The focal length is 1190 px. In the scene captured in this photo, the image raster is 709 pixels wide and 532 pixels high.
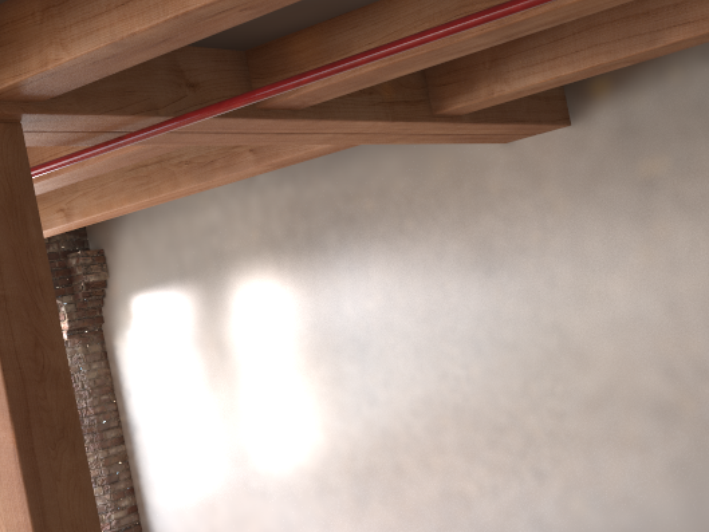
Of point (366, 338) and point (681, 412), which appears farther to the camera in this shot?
point (366, 338)

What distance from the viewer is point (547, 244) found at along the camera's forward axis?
26.6ft

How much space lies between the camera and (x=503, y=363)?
331 inches

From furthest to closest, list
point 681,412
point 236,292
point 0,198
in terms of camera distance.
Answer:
point 236,292
point 681,412
point 0,198

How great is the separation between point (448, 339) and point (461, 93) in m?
2.71

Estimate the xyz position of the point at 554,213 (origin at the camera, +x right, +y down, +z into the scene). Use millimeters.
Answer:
(1370, -359, 8072)

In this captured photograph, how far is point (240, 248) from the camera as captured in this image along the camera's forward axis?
32.1ft

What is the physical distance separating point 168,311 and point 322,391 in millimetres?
1733

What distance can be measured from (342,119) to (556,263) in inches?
108

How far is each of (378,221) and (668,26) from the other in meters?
3.62

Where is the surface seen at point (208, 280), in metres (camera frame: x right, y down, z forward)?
(-1.21, 0.12, 10.03)

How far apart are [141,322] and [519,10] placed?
284 inches

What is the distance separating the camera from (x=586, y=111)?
7.86 m

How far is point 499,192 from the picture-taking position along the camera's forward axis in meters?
8.31

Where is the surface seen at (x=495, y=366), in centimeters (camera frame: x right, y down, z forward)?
(101, 72, 846)

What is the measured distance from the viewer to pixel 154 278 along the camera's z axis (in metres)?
10.4

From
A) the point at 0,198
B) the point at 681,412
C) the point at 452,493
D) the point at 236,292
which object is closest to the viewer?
the point at 0,198

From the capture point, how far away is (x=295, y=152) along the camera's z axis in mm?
7119

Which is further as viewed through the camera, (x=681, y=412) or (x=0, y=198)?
(x=681, y=412)

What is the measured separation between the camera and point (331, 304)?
365 inches

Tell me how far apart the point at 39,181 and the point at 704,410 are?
14.2 ft

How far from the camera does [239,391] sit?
9.93m

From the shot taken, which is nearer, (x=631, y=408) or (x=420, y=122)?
(x=420, y=122)
